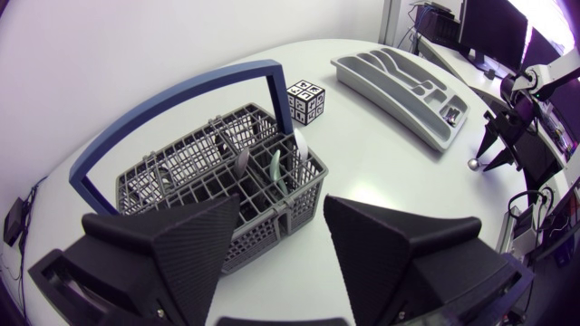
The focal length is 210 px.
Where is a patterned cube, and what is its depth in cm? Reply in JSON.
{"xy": [304, 93], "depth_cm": 38.7}
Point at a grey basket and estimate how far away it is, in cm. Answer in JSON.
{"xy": [182, 186], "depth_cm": 19.0}
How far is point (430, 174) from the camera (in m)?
0.32
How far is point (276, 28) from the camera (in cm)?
68.3
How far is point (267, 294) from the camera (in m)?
0.21
